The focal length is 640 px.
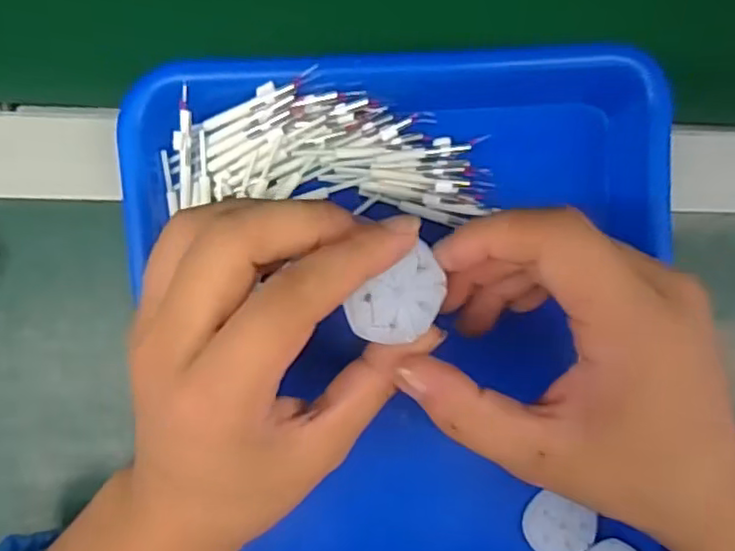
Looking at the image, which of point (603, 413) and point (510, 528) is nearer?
point (603, 413)

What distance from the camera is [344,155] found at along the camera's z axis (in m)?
0.311

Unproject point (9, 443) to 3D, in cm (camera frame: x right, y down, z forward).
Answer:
(-18.1, 8.5, 30.9)

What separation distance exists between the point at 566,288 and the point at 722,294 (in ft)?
0.613

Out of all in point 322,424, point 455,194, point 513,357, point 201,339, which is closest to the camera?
point 201,339

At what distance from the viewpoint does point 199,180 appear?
30.6cm

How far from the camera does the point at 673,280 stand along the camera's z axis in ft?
0.707

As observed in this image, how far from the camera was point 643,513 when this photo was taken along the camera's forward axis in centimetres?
22.9

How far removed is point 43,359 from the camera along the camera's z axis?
315 millimetres

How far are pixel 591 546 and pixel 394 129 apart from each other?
0.234 metres

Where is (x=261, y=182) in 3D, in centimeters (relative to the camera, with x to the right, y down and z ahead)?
(-4.9, -4.1, 30.4)

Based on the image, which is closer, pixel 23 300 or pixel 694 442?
pixel 694 442

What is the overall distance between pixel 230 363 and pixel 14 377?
180mm

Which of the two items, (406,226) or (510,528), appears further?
(510,528)

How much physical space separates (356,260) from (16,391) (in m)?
0.214

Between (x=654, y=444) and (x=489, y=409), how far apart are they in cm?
5.7

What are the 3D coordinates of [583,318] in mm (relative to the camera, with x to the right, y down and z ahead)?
(69, 15, 207)

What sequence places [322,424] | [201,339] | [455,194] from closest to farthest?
[201,339]
[322,424]
[455,194]

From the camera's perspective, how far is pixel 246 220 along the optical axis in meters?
0.206

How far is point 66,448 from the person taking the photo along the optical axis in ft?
1.042

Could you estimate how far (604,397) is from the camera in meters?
0.211

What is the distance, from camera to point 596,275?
0.670 ft

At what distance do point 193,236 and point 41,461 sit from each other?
7.45 inches
